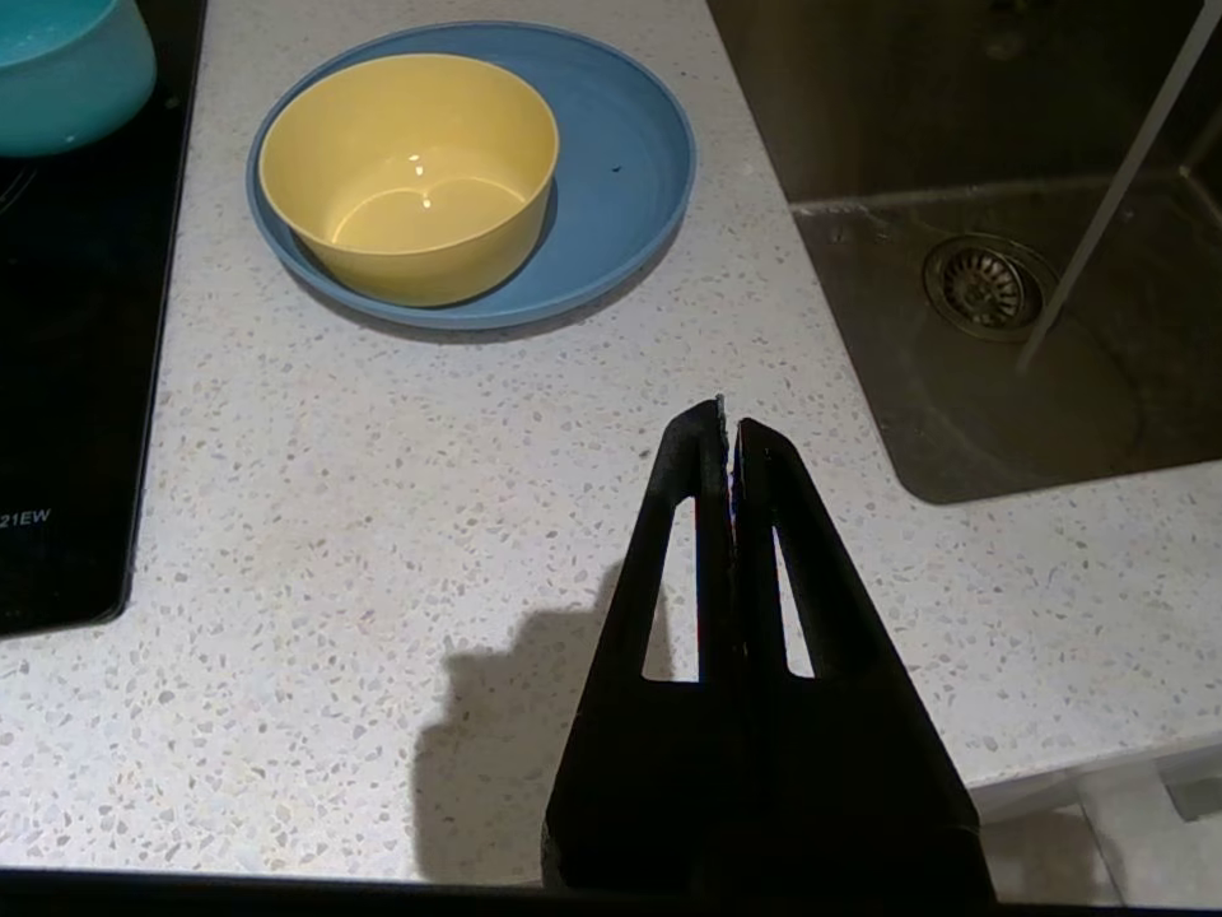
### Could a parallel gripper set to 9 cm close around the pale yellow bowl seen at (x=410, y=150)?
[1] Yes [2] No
[2] No

